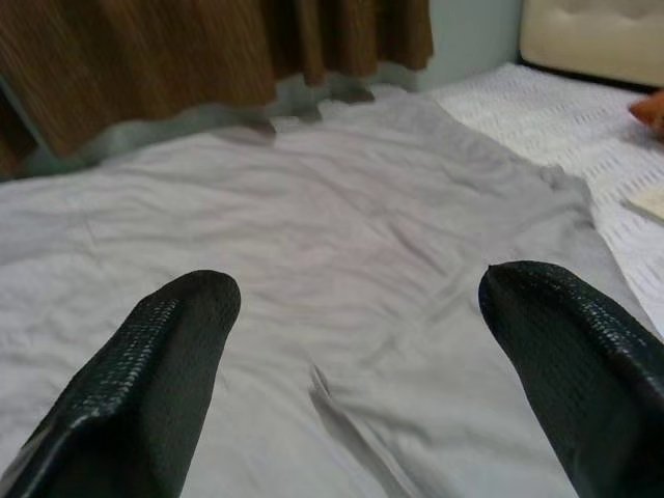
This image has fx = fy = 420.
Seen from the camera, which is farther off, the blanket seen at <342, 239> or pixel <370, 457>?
The blanket seen at <342, 239>.
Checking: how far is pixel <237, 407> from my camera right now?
~0.424 m.
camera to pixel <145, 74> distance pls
~0.836 m.
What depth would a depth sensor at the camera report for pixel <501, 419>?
~0.336 m.
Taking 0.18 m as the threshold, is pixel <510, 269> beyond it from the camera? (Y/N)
N.
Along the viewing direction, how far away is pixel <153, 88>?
~0.857 m.
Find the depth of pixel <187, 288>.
~0.082 m.
